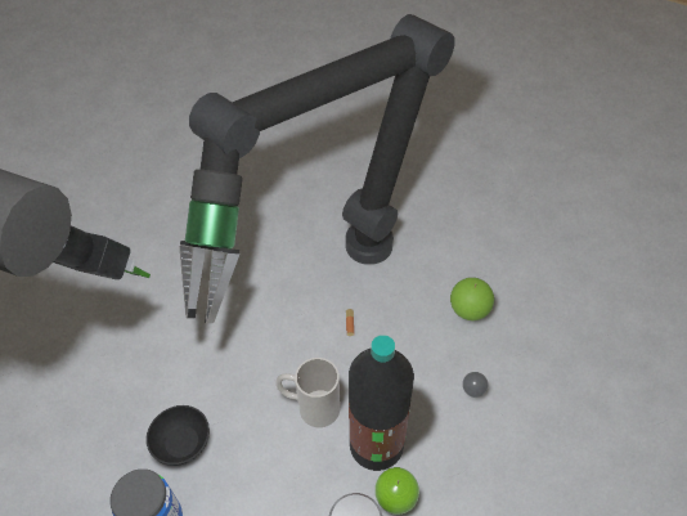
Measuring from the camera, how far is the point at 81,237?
824 millimetres

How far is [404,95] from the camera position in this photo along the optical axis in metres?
1.08

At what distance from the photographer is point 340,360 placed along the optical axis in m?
1.17

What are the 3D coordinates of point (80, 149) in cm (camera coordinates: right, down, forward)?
(-59.1, -24.3, 151.1)

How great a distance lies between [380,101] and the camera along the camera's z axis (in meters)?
1.60

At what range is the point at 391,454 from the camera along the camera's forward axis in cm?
101.4

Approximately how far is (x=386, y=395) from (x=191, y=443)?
0.39 metres

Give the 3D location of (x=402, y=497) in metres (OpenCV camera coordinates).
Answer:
(0.085, 0.346, 0.971)

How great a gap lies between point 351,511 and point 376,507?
3.4 cm

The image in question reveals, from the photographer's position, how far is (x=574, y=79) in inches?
64.92

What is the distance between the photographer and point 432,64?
3.415 feet

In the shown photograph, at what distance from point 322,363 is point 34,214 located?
0.51m

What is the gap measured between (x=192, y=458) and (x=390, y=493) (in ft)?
1.01

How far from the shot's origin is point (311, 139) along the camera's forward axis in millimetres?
1523

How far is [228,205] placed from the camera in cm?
97.6

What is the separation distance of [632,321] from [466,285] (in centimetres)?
31.9

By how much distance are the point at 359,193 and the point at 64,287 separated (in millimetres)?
586

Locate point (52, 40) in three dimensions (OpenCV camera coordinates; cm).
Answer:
(-76.8, -57.3, 177.0)
